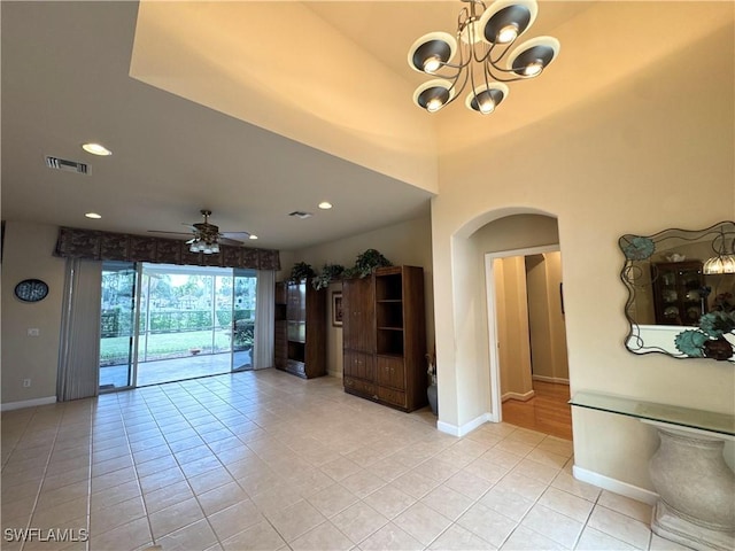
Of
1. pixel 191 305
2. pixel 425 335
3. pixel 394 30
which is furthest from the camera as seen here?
pixel 191 305

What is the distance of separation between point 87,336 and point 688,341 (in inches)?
306

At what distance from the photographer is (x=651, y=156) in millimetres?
2424

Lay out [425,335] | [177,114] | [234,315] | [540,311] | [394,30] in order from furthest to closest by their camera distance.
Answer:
1. [234,315]
2. [540,311]
3. [425,335]
4. [394,30]
5. [177,114]

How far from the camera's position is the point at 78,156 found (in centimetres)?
270

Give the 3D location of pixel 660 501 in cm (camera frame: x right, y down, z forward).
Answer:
(210, 161, 224)

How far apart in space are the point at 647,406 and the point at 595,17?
325 centimetres

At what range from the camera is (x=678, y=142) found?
2316mm

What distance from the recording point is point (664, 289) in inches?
91.4

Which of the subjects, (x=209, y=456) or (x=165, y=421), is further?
(x=165, y=421)

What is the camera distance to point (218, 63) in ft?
6.87

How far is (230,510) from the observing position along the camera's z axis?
238cm

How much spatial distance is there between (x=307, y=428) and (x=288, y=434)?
0.80ft

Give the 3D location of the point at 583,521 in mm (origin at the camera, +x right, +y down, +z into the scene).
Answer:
(1517, 1727, 2195)

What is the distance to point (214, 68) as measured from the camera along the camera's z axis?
2064mm

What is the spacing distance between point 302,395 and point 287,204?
3159 mm

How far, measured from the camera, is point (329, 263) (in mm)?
6773

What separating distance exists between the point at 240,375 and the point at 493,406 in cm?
513

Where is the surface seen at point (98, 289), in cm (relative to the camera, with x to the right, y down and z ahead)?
(-473, 25, 550)

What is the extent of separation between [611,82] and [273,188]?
10.8 ft

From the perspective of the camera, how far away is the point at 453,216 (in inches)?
147

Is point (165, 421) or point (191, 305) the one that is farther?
point (191, 305)

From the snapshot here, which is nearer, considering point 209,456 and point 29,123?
point 29,123
